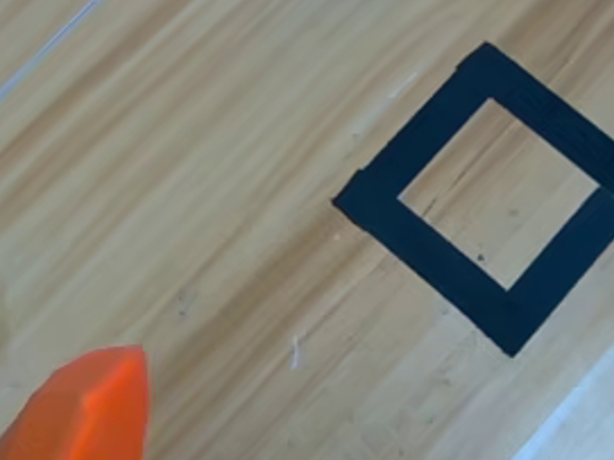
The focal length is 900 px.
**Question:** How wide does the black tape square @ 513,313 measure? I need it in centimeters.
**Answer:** approx. 10.1 centimeters

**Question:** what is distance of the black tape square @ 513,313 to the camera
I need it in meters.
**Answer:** approx. 0.373 meters

